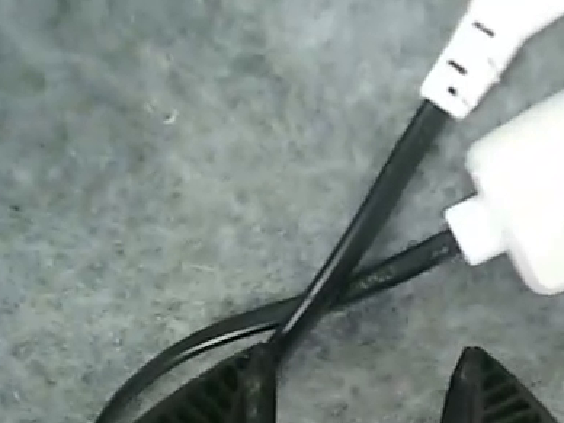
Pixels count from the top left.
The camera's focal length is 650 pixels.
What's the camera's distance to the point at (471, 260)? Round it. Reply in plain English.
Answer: Seen from the camera, the point at (471, 260) lies at a depth of 12 cm.
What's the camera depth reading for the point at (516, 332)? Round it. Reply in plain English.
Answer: The distance between the lens and the point at (516, 332) is 13 cm.
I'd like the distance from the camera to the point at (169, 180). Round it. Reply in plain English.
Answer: Measured from the camera, the point at (169, 180) is 13 cm away.
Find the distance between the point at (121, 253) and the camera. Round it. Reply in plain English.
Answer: The picture puts the point at (121, 253) at a depth of 13 cm.
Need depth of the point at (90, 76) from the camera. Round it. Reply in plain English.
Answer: The distance from the camera to the point at (90, 76) comes out to 12 cm.
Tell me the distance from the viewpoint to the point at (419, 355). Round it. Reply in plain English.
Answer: By my estimate, the point at (419, 355) is 14 cm from the camera.
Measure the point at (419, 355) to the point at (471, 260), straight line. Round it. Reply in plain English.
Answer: distance from the point at (419, 355) to the point at (471, 260) is roughly 3 cm
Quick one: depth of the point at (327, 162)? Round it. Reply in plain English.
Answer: From the lens, the point at (327, 162) is about 12 cm away.
